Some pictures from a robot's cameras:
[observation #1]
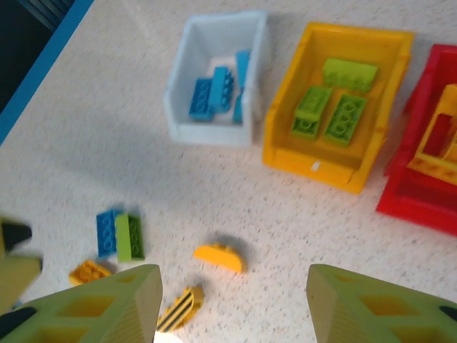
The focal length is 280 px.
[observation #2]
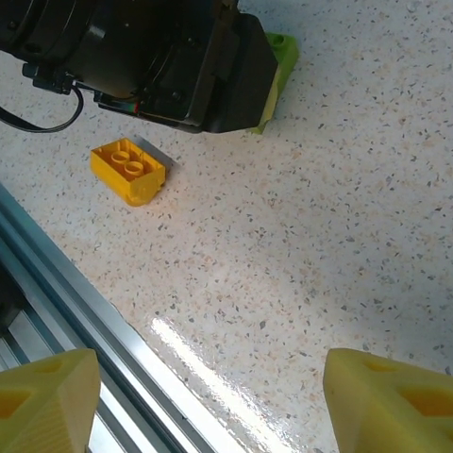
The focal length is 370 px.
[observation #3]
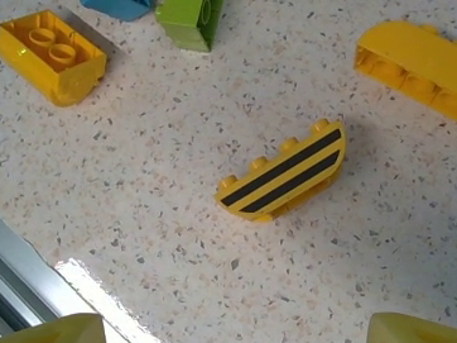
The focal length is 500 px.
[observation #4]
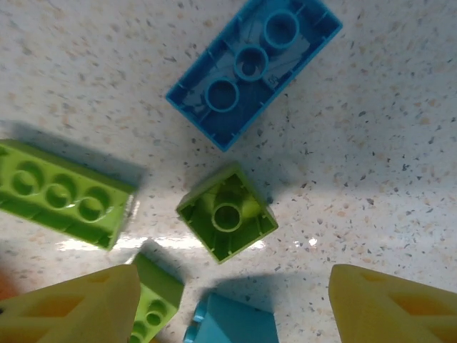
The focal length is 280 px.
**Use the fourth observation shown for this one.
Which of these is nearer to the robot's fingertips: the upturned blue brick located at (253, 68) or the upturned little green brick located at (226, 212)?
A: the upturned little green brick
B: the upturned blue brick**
A

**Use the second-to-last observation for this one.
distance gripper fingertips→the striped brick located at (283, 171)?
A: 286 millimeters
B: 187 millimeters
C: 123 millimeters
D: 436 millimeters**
C

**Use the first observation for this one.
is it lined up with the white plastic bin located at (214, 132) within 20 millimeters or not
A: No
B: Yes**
A

